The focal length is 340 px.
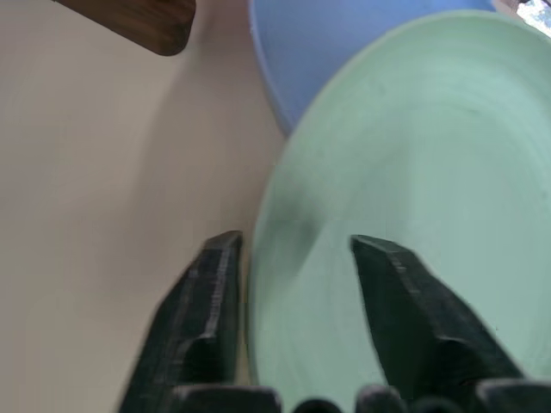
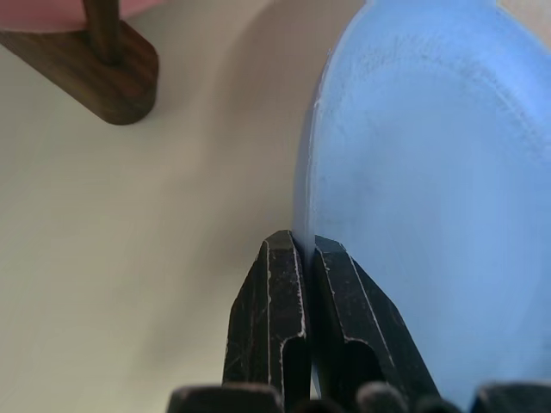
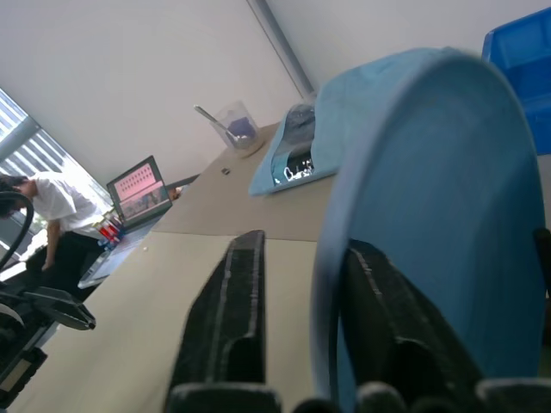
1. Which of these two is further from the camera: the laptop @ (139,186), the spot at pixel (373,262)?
The laptop @ (139,186)
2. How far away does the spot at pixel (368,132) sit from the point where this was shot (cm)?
8.5 cm
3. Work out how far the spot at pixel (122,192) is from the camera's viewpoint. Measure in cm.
134.1 cm
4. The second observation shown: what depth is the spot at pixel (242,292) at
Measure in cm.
7.0 cm
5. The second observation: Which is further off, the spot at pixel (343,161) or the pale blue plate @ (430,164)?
The pale blue plate @ (430,164)
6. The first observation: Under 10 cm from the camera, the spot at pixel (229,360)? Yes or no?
Yes
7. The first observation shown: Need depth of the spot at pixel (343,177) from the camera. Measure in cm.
11.6 cm
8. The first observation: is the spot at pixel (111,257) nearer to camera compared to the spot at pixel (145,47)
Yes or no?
Yes
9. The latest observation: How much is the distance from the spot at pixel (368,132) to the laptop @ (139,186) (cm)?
130.6 cm
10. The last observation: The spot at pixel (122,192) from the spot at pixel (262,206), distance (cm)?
95.3 cm
